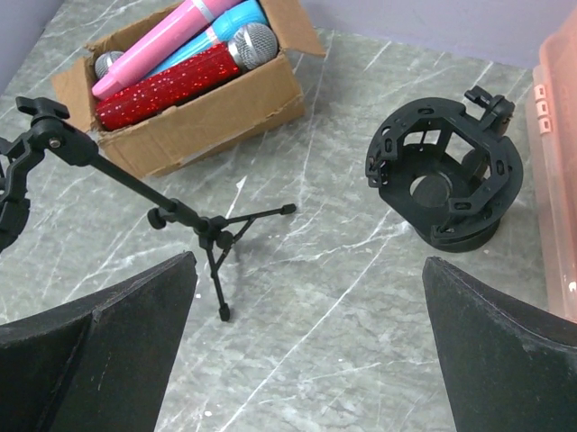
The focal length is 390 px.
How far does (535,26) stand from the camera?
1.481 feet

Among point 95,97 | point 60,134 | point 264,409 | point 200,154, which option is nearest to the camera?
point 60,134

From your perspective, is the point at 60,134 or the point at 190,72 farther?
the point at 190,72

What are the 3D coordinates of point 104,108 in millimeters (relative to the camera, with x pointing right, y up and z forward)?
(-223, 131, 493)

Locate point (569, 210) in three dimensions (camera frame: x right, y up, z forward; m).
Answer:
(0.261, 0.005, 0.339)

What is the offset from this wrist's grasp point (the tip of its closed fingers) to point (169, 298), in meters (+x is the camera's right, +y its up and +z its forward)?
(-0.045, -0.008, -0.020)

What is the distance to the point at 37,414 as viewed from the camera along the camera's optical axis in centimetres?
7.3

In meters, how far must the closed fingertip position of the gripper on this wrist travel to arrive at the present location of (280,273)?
0.366

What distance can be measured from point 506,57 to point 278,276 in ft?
1.423

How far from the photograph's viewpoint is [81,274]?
582 mm

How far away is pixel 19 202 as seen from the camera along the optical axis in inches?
10.21

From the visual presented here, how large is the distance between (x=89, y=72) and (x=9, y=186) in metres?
0.324

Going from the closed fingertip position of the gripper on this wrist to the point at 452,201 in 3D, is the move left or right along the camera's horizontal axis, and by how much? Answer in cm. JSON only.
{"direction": "right", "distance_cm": 9.5}

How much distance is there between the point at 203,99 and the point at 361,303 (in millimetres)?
305

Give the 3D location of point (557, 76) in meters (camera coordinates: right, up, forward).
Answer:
(0.274, 0.143, 0.373)

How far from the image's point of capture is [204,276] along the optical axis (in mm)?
535

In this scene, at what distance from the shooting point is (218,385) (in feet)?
1.598

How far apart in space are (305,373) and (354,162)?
0.279 metres

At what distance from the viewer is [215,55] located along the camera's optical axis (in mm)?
462

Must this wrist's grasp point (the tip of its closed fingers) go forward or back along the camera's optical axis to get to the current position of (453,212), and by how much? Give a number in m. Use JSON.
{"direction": "forward", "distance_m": 0.085}

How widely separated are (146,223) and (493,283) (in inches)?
18.58

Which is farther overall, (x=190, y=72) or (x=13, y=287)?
(x=13, y=287)

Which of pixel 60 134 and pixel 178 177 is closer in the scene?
pixel 60 134

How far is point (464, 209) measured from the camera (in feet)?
0.777

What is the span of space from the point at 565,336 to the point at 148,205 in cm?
58.1

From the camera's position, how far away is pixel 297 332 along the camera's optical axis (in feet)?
1.584

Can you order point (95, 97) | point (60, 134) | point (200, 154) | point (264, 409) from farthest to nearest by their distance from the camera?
point (200, 154) → point (95, 97) → point (264, 409) → point (60, 134)
